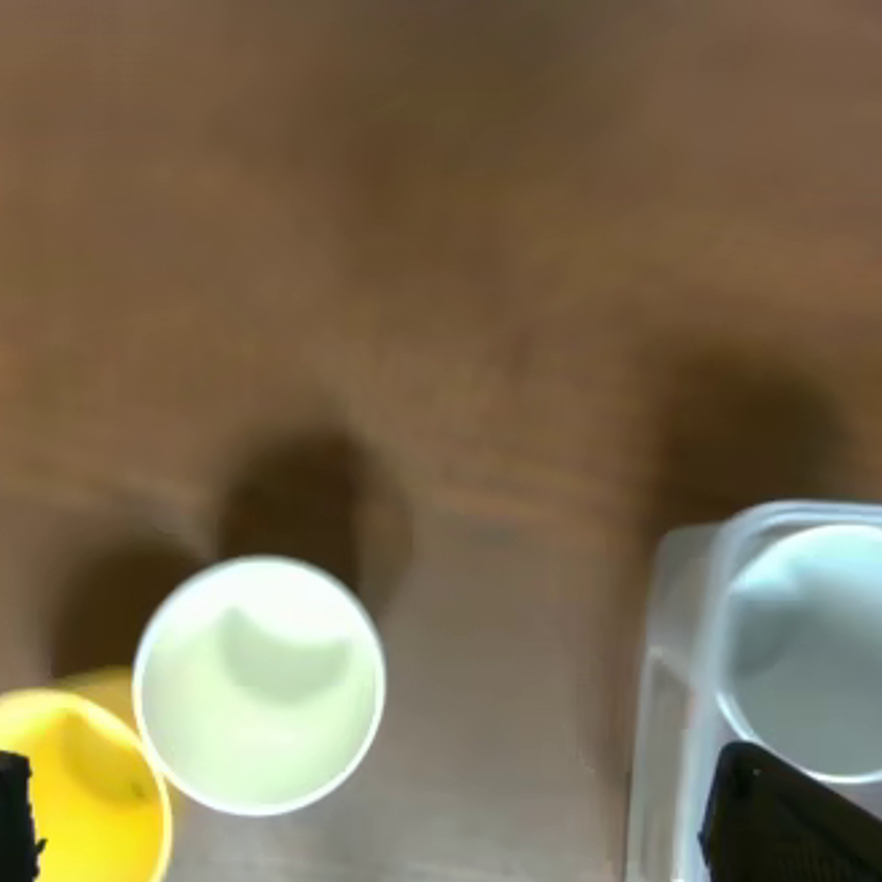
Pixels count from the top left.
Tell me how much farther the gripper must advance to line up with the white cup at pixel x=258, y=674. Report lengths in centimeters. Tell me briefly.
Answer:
The white cup at pixel x=258, y=674 is 20.6 cm ahead.
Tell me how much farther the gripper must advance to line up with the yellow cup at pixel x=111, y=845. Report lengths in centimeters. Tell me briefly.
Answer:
The yellow cup at pixel x=111, y=845 is 15.2 cm ahead.
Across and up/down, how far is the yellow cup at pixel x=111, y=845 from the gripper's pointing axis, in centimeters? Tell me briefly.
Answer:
Shift 8.6 cm left and 18.2 cm down.
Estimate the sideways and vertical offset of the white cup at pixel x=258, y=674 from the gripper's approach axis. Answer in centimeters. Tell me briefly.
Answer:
Shift 3.7 cm left and 14.7 cm down.
